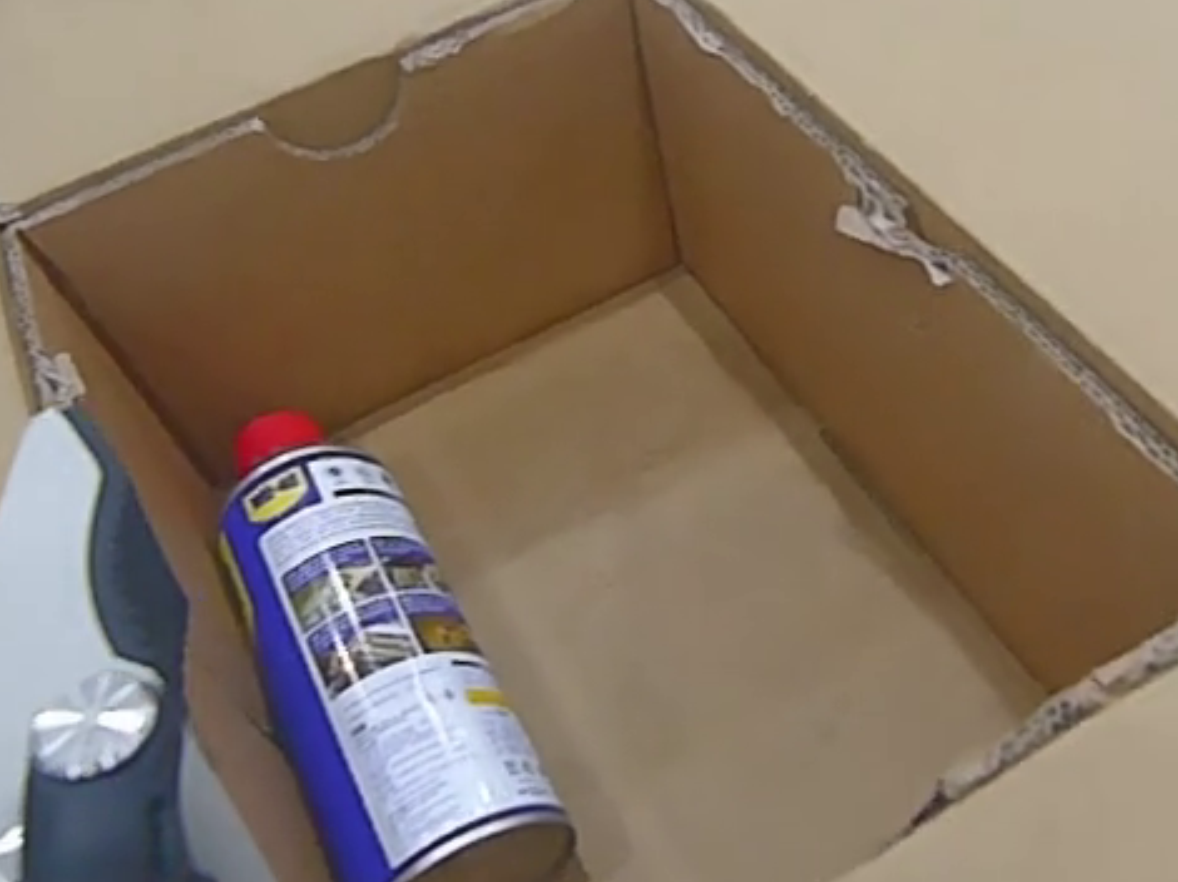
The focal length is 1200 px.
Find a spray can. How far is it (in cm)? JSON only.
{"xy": [439, 818], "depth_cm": 32.6}
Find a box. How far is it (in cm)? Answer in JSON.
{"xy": [850, 314], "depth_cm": 39.3}
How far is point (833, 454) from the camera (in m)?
0.47
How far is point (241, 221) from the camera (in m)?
0.41
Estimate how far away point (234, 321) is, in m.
0.44
